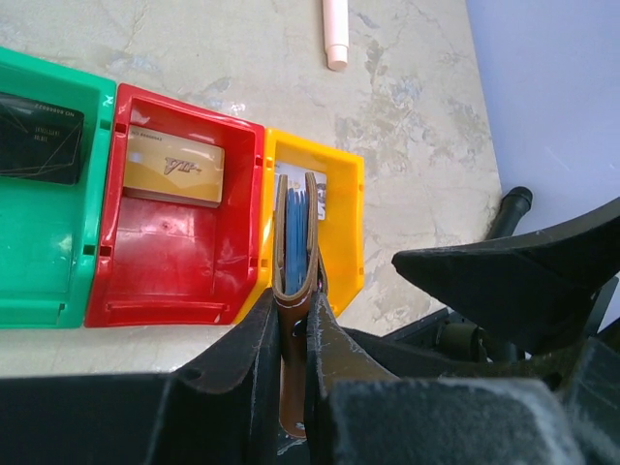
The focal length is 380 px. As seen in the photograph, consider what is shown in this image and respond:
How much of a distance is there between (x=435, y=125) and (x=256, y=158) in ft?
1.30

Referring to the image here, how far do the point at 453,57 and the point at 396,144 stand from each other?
252 mm

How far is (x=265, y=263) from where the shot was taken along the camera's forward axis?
1.054 ft

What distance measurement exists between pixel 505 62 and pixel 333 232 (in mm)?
534

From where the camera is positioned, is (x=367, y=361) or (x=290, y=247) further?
(x=290, y=247)

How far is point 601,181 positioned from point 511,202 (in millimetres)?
136

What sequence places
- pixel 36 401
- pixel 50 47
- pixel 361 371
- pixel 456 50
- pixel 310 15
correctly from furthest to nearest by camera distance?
1. pixel 456 50
2. pixel 310 15
3. pixel 50 47
4. pixel 361 371
5. pixel 36 401

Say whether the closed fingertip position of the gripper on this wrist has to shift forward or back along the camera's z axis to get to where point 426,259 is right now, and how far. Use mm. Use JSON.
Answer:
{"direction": "forward", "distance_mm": 39}

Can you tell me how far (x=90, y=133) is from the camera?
0.27 m

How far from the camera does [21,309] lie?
0.829ft

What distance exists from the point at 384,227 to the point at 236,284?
10.28 inches

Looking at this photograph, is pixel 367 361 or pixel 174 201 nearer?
pixel 367 361

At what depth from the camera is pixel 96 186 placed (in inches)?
9.98

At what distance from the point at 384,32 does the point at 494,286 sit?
1.696 feet

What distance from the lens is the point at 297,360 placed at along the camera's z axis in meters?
0.12

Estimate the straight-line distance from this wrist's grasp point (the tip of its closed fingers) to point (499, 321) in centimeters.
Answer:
10.0

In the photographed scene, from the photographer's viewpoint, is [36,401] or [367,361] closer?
[36,401]

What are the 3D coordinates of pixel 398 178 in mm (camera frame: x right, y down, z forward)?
(120, -83, 551)

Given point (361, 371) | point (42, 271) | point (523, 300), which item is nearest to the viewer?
point (361, 371)

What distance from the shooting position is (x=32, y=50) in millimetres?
307

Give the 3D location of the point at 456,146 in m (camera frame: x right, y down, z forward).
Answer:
(0.241, -0.152, 0.646)

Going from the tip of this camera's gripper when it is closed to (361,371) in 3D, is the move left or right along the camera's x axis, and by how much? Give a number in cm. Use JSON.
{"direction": "right", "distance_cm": 1.7}

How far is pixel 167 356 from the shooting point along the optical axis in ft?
1.13

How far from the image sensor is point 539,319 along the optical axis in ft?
0.53

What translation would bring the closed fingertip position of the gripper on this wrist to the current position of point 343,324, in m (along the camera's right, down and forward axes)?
(0.042, 0.085, 0.317)

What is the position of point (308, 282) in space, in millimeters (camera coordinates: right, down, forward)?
(-2, 14, 116)

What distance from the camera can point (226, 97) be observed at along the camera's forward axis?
0.40 metres
